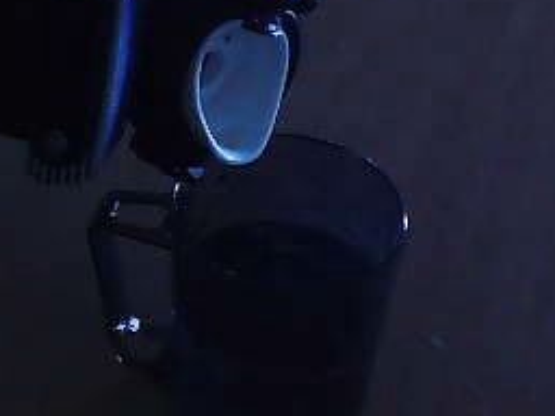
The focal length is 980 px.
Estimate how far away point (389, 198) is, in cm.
33.2
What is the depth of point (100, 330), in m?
0.408
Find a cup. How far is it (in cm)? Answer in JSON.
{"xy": [282, 243], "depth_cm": 34.8}
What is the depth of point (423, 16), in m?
0.601
